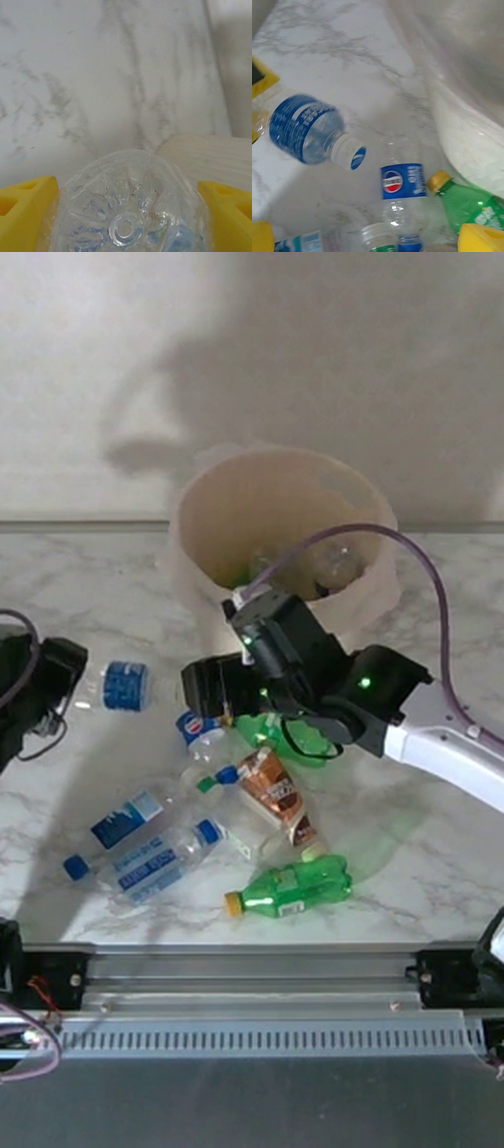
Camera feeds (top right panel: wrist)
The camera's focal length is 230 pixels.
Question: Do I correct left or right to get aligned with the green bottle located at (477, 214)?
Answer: right

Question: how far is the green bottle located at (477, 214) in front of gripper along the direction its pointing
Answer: 126 mm

